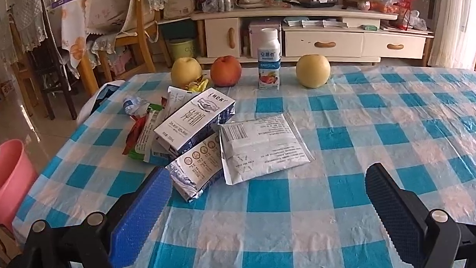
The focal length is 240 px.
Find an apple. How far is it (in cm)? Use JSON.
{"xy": [226, 69], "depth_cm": 54.6}
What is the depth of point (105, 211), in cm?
25.8
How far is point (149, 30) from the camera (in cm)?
154.1
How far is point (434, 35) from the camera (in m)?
1.481
